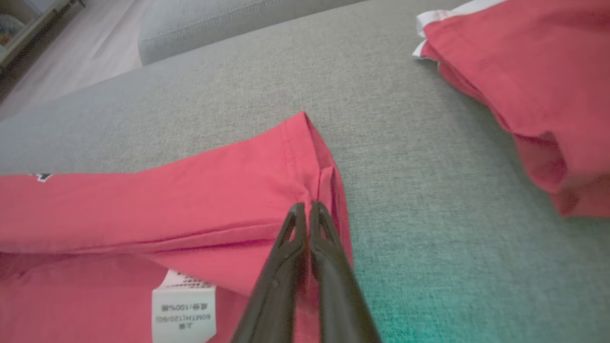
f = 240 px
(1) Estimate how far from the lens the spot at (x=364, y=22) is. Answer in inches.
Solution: 9.0 inches
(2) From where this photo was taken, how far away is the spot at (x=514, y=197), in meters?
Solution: 0.112 meters
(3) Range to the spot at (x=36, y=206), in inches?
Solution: 6.2 inches
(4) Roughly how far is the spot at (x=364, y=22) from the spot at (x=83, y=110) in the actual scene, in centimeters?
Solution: 31.0 centimeters
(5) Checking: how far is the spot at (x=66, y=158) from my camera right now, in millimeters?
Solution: 214 millimeters
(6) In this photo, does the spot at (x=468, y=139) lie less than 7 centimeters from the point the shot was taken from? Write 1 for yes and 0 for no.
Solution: 0
